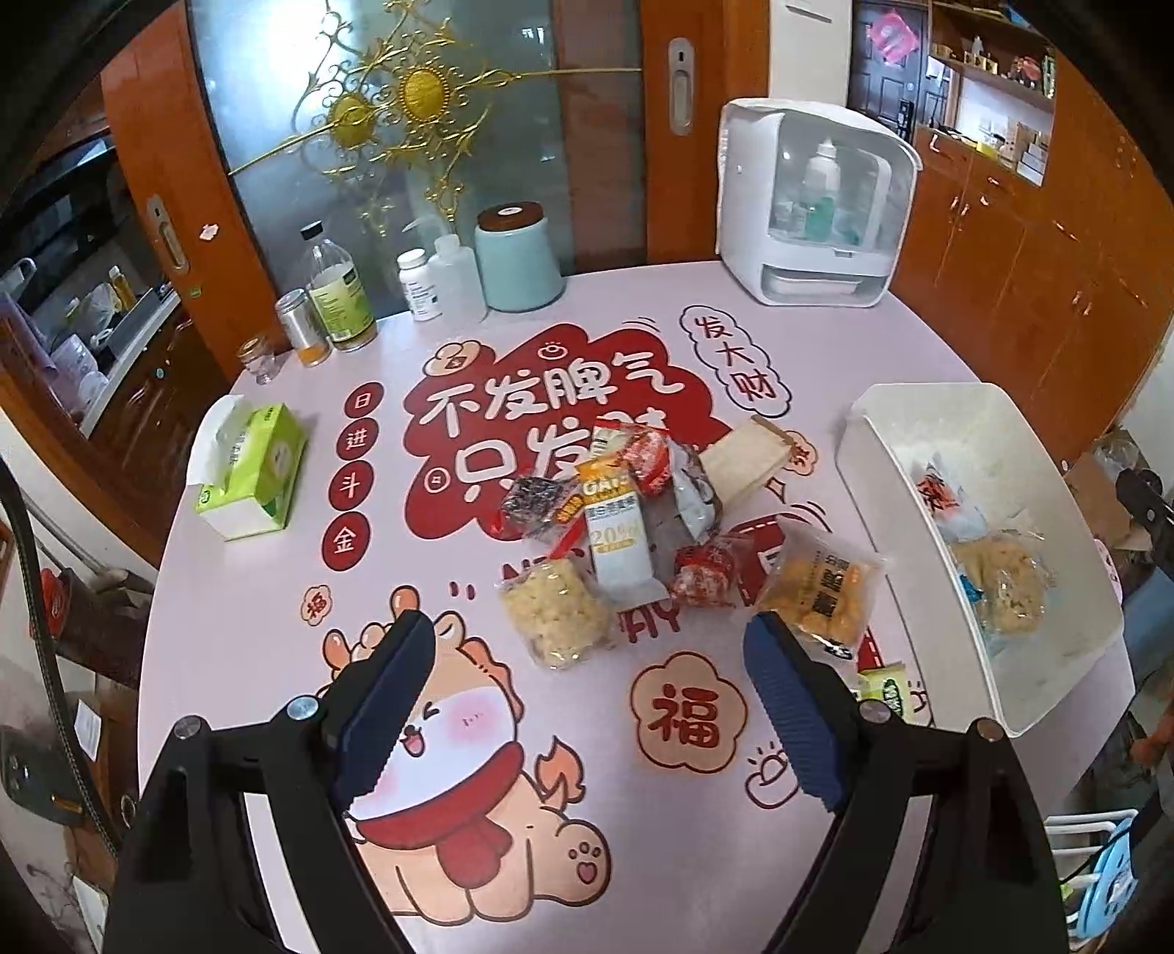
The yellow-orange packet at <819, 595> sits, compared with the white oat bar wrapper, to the right in the photo.
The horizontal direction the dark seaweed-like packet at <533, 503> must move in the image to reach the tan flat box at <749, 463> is right.
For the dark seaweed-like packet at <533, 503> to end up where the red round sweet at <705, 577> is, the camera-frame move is 0.127 metres to the right, 0.051 metres down and 0.053 metres back.
